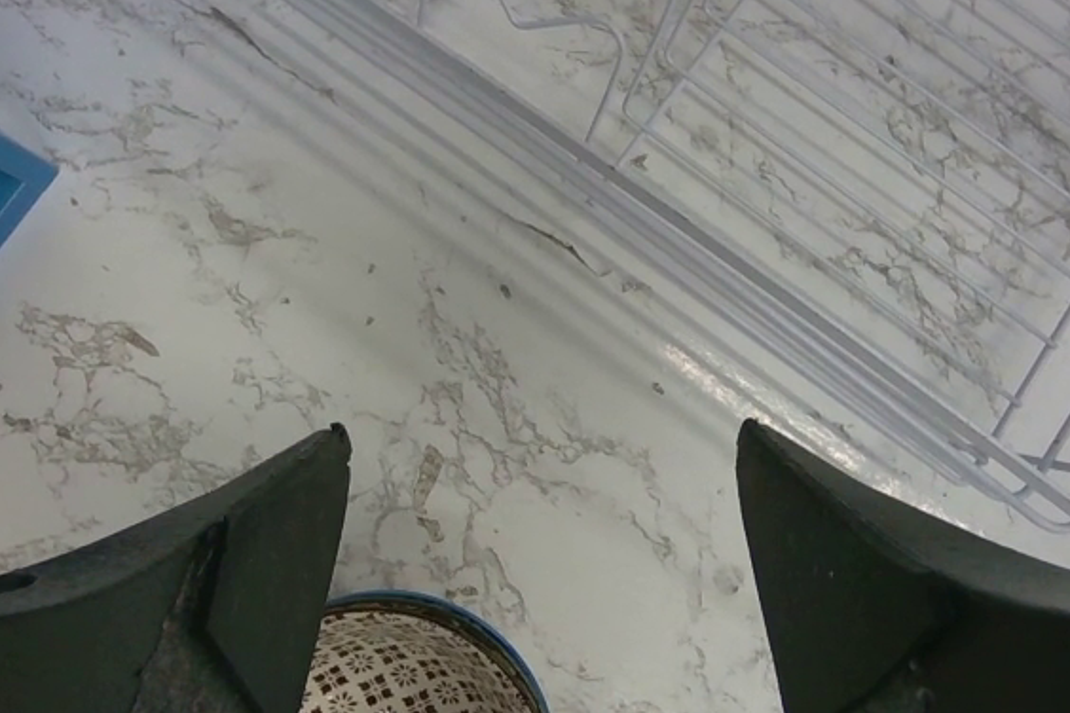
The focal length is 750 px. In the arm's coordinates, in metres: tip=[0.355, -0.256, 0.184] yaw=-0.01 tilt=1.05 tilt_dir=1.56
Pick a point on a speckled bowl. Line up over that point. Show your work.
Speckled bowl: pixel (422, 708)
Going straight down, the gripper lands at: (543, 461)
Gap right in the picture ~ -0.043 m
Gap up in the picture ~ -0.088 m
Picture right, in the arm's axes = (cos(yaw), sin(yaw)) = (cos(-0.01), sin(-0.01)) = (1.000, -0.010)
Picture up, in the arm's axes = (-sin(yaw), cos(yaw)) = (0.010, 1.000)
Move = gap right * picture right + gap up * picture up = -0.043 * (1.000, -0.010) + (-0.088) * (0.010, 1.000) = (-0.044, -0.088) m
Goal = tip + move = (0.355, -0.256) + (-0.044, -0.088) = (0.311, -0.344) m
Distance to move = sqrt((-0.044)**2 + (-0.088)**2) = 0.098 m
Lined up to begin with (within 0.02 m)? 0.098 >= 0.02, so no
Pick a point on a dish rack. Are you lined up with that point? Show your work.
Dish rack: pixel (852, 107)
Going straight down, the gripper lands at: (543, 461)
Gap right in the picture ~ 0.144 m
Gap up in the picture ~ 0.162 m
Picture right, in the arm's axes = (cos(yaw), sin(yaw)) = (cos(-0.01), sin(-0.01)) = (1.000, -0.010)
Picture up, in the arm's axes = (-sin(yaw), cos(yaw)) = (0.010, 1.000)
Move = gap right * picture right + gap up * picture up = 0.144 * (1.000, -0.010) + 0.162 * (0.010, 1.000) = (0.146, 0.161) m
Goal = tip + move = (0.355, -0.256) + (0.146, 0.161) = (0.501, -0.095) m
Distance to move = sqrt(0.146**2 + 0.161**2) = 0.217 m
Lined up (within 0.02 m)? 0.217 >= 0.02, so no
